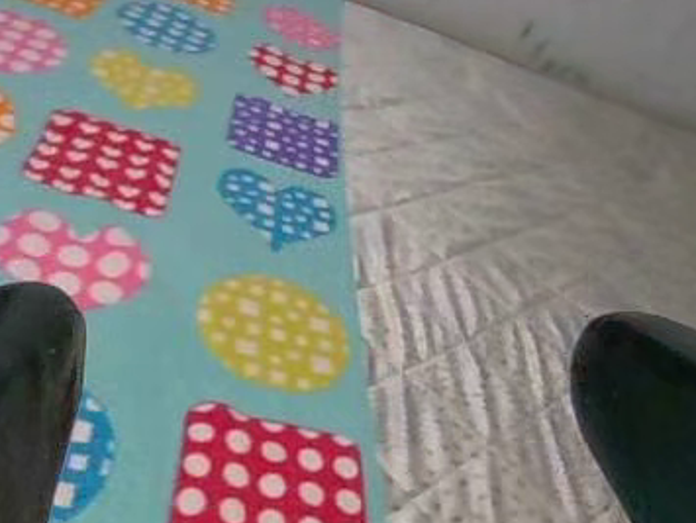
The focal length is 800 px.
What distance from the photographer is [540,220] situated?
101.8 centimetres

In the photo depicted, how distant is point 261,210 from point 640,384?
0.708 metres

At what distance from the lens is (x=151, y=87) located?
0.883 meters

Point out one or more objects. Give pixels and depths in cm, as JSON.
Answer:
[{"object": "blanket", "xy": [116, 169], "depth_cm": 74.2}]

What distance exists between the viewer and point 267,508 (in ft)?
1.699

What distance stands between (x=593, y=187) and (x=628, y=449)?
1.131 m

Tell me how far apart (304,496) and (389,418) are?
118 millimetres

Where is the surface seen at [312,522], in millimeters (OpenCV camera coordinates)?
(-24, 173, 524)

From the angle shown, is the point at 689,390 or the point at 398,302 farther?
the point at 398,302

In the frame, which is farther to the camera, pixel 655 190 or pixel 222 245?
pixel 655 190

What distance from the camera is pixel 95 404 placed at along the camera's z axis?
52.6 cm

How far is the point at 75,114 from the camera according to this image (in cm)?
78.5

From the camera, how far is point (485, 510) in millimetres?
598

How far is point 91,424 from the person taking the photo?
0.511m

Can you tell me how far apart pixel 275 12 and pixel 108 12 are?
292 millimetres

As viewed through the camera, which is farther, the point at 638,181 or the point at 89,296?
the point at 638,181

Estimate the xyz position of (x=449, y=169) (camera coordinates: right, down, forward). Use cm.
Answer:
(12.7, -11.5, 102.9)

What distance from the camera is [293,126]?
947 mm
